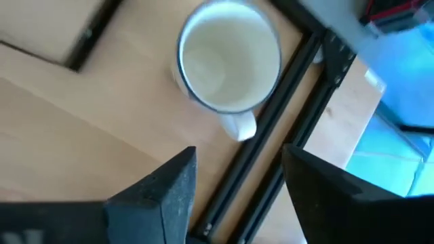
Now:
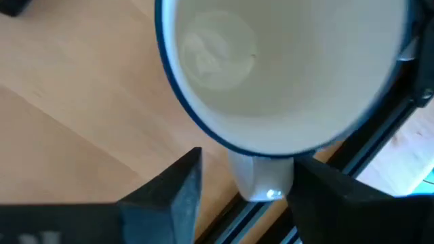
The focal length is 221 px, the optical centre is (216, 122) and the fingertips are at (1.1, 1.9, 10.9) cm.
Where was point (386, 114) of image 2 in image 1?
[315, 96]
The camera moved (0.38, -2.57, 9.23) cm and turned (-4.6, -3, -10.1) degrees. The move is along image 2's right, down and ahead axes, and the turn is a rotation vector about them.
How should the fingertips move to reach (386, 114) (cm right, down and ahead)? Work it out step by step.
Same point in image 1: (315, 96)
Lens distortion: small
With the camera's turn undone = (315, 96) rotated by (4.6, 3, 10.1) degrees = (335, 97)
Disparity in x = 335 - 386 = -51 px
Pixels from centre = 335 - 216 = 119 px
Depth = (focal length * move right - pixels from centre * move ahead) / disparity = (221 * 0.38 - 119 * 9.23) / (-51) = (83.98 - 1098.37) / (-51) = -1014.39 / (-51) = 19.9 cm
Right of the camera = (x - centre x) * depth / focal length = (386 - 216) * 19.9 / 221 = 15.3 cm
Down from the camera = (y - centre y) * depth / focal length = (114 - 122) * 19.9 / 221 = -0.7 cm
Offset = (right, down, depth) - fingertips = (15.3, -0.7, 19.9) - (1.1, 1.9, 10.9) = (14.2, -2.6, 9.0) cm
Between the fingers? no
